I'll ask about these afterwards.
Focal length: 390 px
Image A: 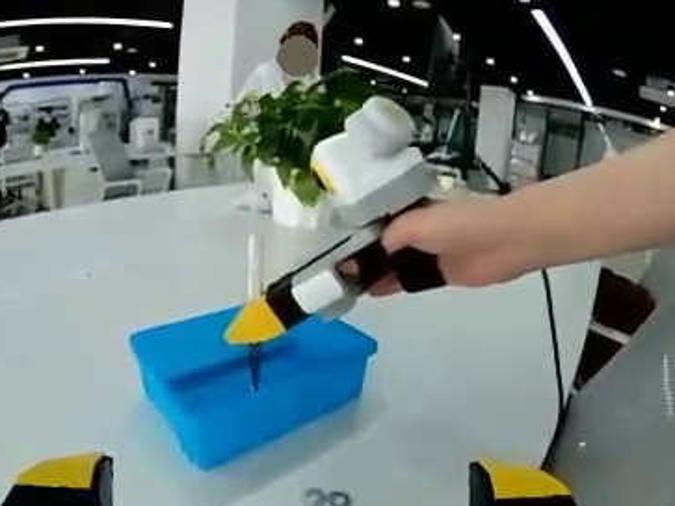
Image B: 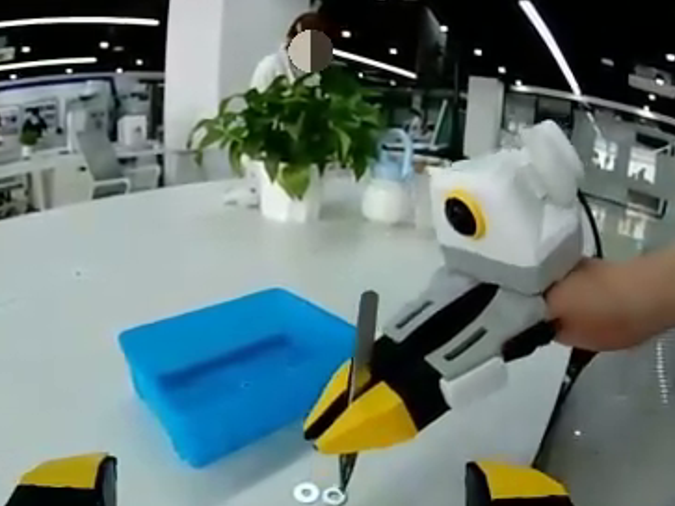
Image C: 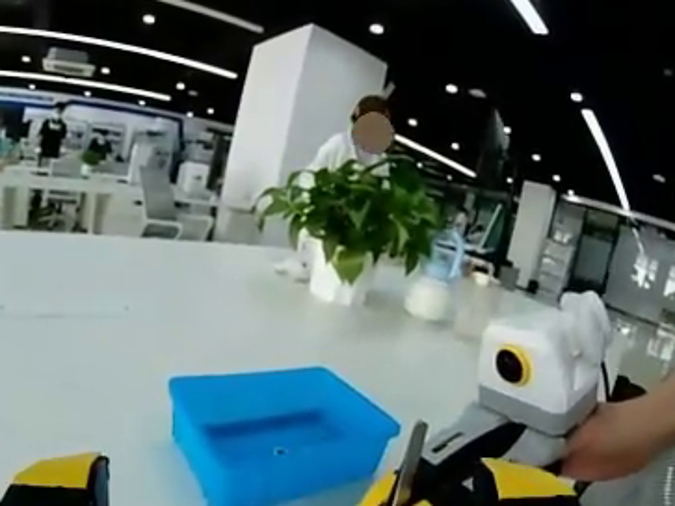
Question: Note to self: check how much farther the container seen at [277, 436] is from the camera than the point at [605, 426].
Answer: Approx. 0.14 m

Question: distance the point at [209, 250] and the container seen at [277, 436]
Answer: Approx. 0.86 m

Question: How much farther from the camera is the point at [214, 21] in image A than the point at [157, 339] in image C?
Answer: 2.39 m

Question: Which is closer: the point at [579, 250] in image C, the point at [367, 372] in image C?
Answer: The point at [367, 372] in image C

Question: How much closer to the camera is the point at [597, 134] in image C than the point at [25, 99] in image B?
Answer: 0.52 m

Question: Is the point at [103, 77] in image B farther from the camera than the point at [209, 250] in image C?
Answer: Yes

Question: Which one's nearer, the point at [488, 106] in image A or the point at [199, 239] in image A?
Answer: The point at [199, 239] in image A

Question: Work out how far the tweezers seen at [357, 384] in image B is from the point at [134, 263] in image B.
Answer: Approx. 0.49 m

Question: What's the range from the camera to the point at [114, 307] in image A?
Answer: Approx. 0.42 m

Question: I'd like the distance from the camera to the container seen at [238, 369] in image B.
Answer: Approx. 0.33 m

